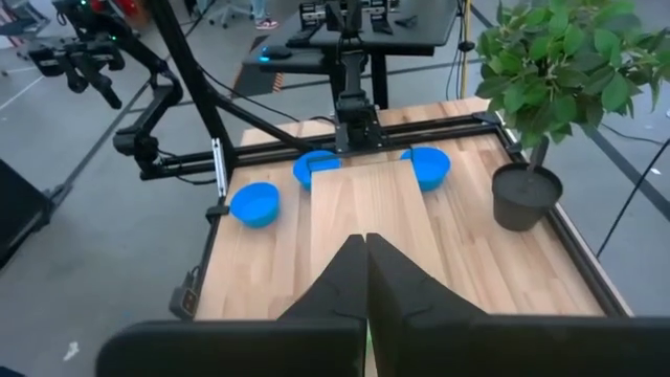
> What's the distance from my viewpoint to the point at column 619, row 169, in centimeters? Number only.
179.1
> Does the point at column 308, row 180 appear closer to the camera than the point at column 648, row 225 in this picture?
yep
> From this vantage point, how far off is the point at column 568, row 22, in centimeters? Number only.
40.3
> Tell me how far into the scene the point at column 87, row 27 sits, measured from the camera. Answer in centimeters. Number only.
77.1
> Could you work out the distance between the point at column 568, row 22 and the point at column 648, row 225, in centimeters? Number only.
169.3
